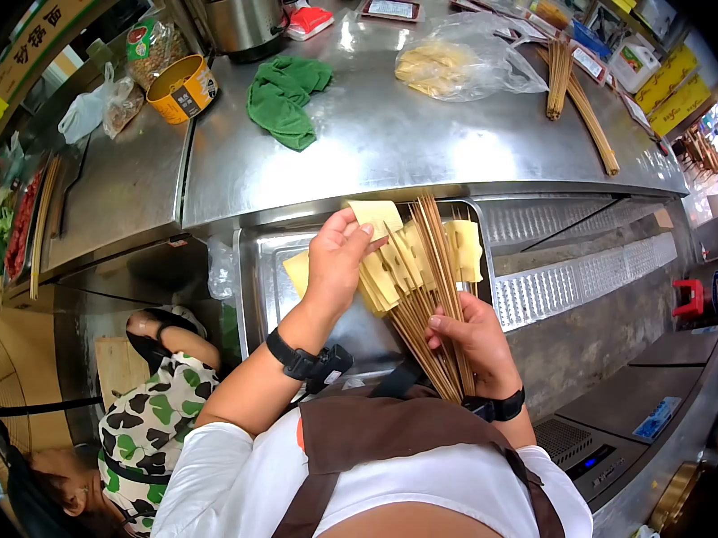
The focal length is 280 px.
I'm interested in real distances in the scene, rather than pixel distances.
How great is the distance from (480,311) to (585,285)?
1391mm

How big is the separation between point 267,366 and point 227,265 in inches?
6.98

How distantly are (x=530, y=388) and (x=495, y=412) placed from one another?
3.559ft

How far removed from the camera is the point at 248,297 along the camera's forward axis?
0.376m

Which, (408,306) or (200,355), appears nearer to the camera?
(408,306)

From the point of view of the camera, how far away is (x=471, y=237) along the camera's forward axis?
0.375m

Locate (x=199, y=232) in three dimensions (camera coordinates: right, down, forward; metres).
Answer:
(-0.262, -0.061, 0.397)

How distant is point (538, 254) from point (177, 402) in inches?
58.42

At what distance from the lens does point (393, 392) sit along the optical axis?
31.8cm

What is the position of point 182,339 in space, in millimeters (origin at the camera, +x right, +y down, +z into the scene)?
(-360, 144, 467)

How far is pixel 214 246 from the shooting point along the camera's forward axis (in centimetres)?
41.5

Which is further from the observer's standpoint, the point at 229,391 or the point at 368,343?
the point at 368,343

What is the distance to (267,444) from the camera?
0.198m

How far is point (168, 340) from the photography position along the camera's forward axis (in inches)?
18.52

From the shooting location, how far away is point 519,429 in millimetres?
286

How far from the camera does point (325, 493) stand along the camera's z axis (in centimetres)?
14.3

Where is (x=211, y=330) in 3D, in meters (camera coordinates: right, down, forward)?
(-0.660, 0.275, 1.085)

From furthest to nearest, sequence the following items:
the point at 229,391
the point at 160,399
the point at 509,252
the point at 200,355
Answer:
the point at 509,252 > the point at 200,355 > the point at 160,399 > the point at 229,391

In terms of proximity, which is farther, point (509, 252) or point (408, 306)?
point (509, 252)

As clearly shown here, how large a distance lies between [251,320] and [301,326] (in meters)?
0.133

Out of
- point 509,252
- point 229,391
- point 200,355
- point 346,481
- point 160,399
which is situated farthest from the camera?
point 509,252

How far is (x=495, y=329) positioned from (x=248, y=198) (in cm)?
35.4

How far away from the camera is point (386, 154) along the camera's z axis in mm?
351
